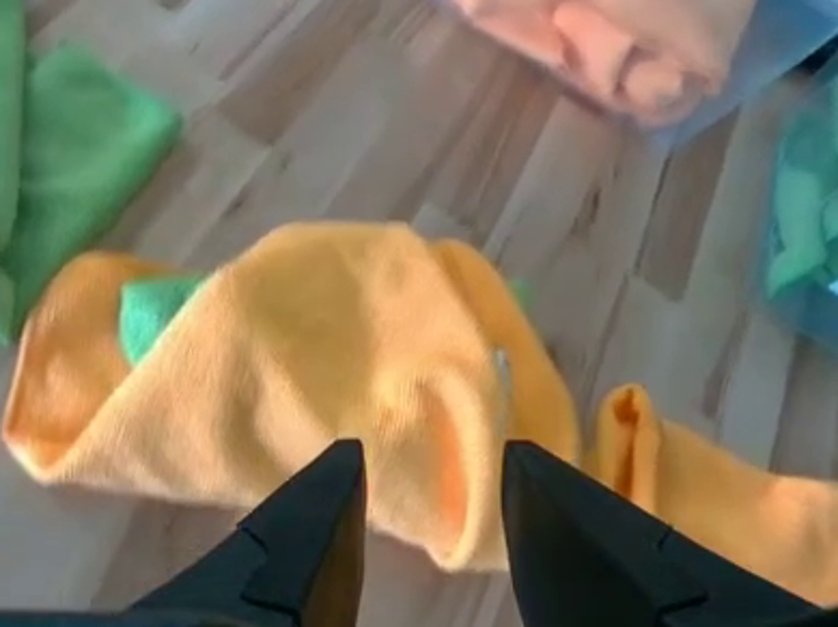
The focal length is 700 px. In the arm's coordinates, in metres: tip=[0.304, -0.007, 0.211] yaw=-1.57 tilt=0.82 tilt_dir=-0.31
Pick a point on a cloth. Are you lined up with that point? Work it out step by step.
Cloth: at (341, 339)
Going straight down, the gripper lands at: (244, 598)
Error right in the picture ≈ 0.027 m
Error up in the picture ≈ 0.104 m
Picture right, in the arm's axes = (cos(yaw), sin(yaw)) = (cos(-1.57), sin(-1.57)) = (0.001, -1.000)
Picture up, in the arm's axes = (-sin(yaw), cos(yaw)) = (1.000, 0.001)
Move = error right × picture right + error up × picture up = 0.027 × (0.001, -1.000) + 0.104 × (1.000, 0.001) = (0.104, -0.027) m
Goal = tip + move = (0.304, -0.007) + (0.104, -0.027) = (0.408, -0.034) m
Length of the move = √(0.104² + (-0.027)²) = 0.107 m
Lined up (within 0.02 m)? 0.107 ≥ 0.02, so no
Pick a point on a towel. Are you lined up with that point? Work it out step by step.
Towel: at (627, 24)
Going straight down, the gripper lands at: (244, 598)
Error right in the picture ≈ 0.203 m
Error up in the picture ≈ 0.339 m
Picture right, in the arm's axes = (cos(yaw), sin(yaw)) = (cos(-1.57), sin(-1.57)) = (0.001, -1.000)
Picture up, in the arm's axes = (-sin(yaw), cos(yaw)) = (1.000, 0.001)
Move = error right × picture right + error up × picture up = 0.203 × (0.001, -1.000) + 0.339 × (1.000, 0.001) = (0.339, -0.203) m
Goal = tip + move = (0.304, -0.007) + (0.339, -0.203) = (0.643, -0.210) m
Length of the move = √(0.339² + (-0.203)²) = 0.395 m
Lined up (within 0.02 m)? 0.395 ≥ 0.02, so no
